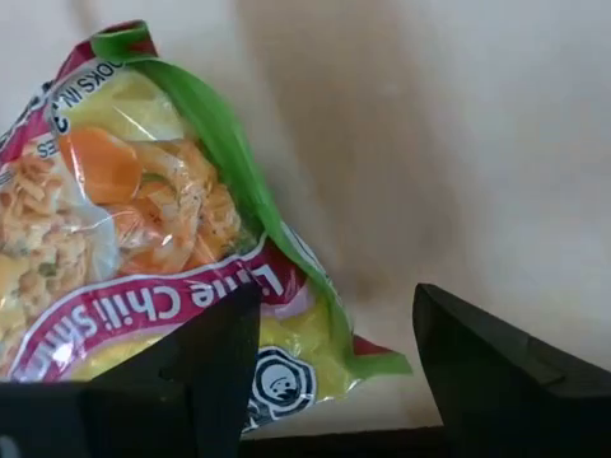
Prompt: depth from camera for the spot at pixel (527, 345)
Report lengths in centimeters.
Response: Its depth is about 7.0 centimeters.

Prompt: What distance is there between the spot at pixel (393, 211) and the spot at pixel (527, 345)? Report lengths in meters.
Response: Approximately 0.055 meters.

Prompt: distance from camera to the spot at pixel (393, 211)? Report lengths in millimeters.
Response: 117 millimeters or so.

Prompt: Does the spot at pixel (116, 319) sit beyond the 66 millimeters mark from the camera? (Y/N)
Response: Y.

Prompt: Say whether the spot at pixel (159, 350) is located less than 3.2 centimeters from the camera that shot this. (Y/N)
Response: N.

